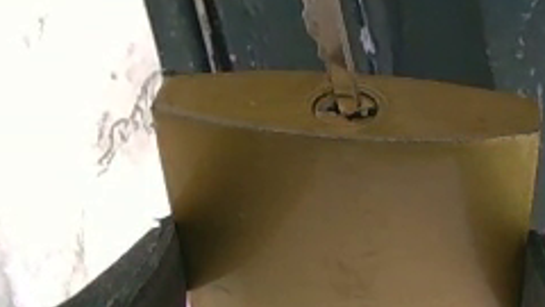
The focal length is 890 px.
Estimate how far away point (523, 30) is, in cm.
41.8
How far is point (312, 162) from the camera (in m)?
0.127
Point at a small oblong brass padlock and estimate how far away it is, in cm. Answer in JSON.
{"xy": [334, 230], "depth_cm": 13.3}
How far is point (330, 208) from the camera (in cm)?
13.1
